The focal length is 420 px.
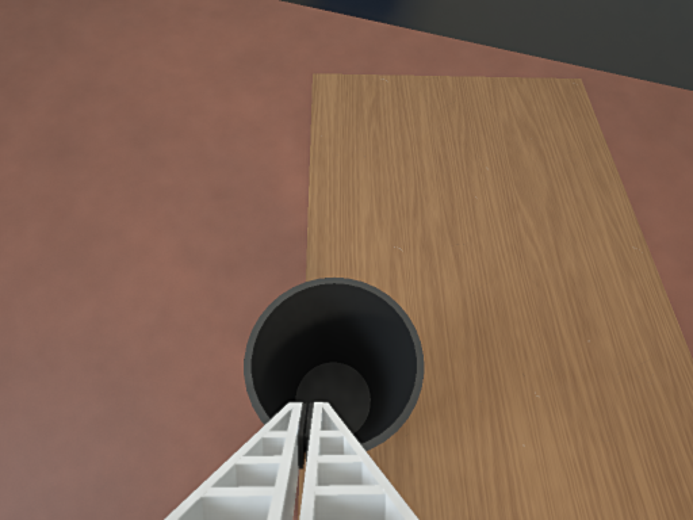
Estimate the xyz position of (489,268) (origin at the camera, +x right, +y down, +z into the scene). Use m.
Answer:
(0.104, 0.006, 0.310)

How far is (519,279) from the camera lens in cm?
30.6

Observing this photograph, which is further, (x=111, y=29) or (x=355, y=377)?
(x=111, y=29)

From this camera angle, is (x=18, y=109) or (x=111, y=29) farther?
(x=111, y=29)

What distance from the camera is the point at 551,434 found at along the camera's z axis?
0.258m

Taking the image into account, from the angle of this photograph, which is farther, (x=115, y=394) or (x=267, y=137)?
(x=267, y=137)

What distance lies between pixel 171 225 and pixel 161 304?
0.064m

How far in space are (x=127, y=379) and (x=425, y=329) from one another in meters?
0.193

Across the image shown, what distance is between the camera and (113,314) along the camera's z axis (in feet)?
0.938

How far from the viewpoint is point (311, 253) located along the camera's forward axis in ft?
1.019

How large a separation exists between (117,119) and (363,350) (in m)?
0.299

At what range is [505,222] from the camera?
329 mm

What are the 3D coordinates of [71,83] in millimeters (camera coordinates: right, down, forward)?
(-251, -161, 387)

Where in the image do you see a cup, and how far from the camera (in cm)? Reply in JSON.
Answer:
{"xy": [337, 356], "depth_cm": 26.2}

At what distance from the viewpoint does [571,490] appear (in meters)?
0.244

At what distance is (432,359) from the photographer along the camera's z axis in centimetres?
27.7

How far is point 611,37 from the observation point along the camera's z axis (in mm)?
1830

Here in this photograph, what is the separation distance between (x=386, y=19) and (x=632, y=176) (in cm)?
176.6
